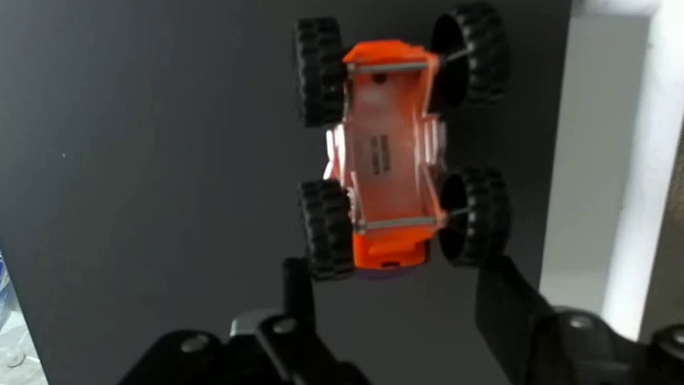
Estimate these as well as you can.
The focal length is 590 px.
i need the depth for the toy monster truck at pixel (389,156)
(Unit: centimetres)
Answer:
15.7 cm
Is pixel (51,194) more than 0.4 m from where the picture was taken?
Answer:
Nope
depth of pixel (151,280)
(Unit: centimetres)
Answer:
22.1 cm
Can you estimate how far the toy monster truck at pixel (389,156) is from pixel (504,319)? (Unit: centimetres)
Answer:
5.0 cm
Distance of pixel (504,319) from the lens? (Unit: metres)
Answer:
0.149 m
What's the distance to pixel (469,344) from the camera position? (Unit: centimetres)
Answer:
22.6 cm
